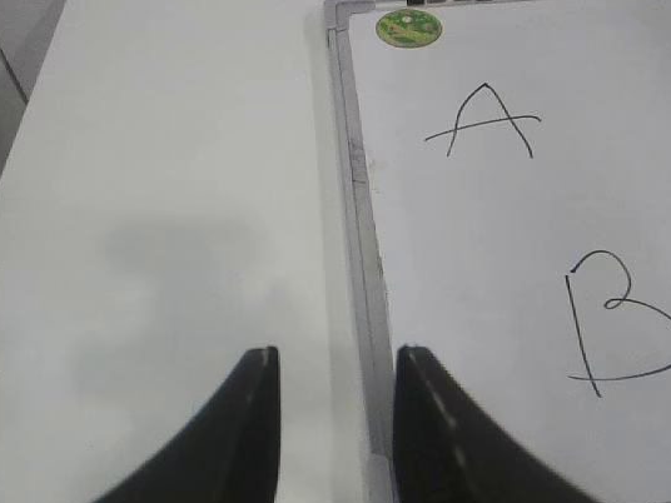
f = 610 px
Is the table at pixel column 175, row 200 at a shallower depth than the spot at column 55, row 427? Yes or no?
No
what is distance of the spot at column 670, row 104 to the camera
(Unit: cm) Leave out the unit.
49.6
Estimate how far from the lens the spot at column 421, row 478 is. (Unit: cm) Leave out the unit.
9.4
Can you tell how far the spot at column 273, row 184 is from the camera? (Unit: cm) Leave out the unit.
45.7
Tell me the distance between the camera and the spot at column 326, row 187. (Unit: cm) Leave out the unit.
45.5
How far is the spot at column 657, row 209 from where the picture was taken? (Unit: cm) Leave out the unit.
43.8
If I'm looking through this camera, how far away is the spot at column 168, row 217? (Unit: cm) Leave out the unit.
44.1
Give the 3D distance separating the spot at column 326, row 187 and the table at pixel column 175, row 200. (Unit: cm) Leave out the unit.
11.1
